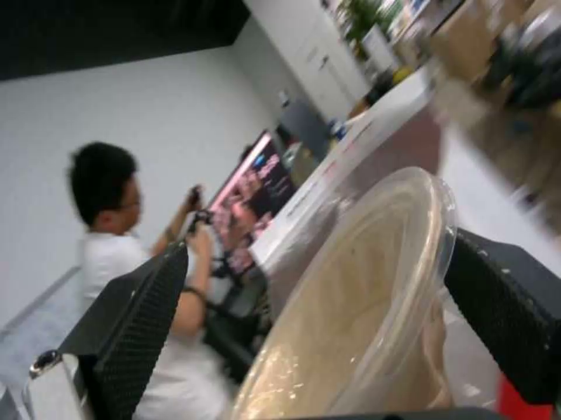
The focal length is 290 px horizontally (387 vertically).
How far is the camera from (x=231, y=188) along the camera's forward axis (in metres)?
1.437

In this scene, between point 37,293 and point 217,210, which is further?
point 37,293

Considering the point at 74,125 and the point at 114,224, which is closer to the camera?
the point at 114,224

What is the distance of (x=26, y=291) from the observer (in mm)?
1921

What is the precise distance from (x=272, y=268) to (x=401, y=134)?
0.191m

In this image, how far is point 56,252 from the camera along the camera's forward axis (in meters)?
2.145

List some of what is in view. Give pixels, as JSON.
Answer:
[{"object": "beige bowl", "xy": [357, 310]}]

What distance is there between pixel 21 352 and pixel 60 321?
23.1 cm

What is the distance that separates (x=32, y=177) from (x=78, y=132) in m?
0.569

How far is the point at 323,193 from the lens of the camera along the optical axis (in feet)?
1.192

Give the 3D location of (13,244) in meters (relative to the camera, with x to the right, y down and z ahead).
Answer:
(-1.889, 0.168, 1.988)

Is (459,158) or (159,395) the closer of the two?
(459,158)

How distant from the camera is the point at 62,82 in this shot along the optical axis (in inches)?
107.10

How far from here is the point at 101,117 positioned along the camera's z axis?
294.5cm

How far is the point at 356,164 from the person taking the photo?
13.52 inches

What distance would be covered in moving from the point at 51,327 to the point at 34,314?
11.7cm

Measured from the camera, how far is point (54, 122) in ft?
8.480

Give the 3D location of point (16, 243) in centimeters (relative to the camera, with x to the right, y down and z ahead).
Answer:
(-187.8, 16.3, 200.3)
